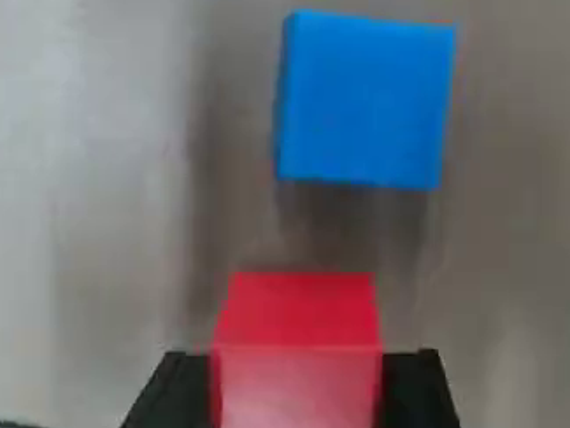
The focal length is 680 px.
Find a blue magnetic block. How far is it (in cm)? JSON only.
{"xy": [363, 99], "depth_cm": 14.0}
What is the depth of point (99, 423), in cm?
17.9
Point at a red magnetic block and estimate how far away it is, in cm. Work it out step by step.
Position in the image: (295, 379)
Edges: (213, 380), (377, 380)
Size in the image = 377 - 213 = 164 px
Actual size ≈ 3.1 cm
Depth = focal length · actual size / size in the image = 680 · 3.1 / 164 = 12.9 cm
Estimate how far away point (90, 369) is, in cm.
17.7
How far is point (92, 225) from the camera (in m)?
0.170
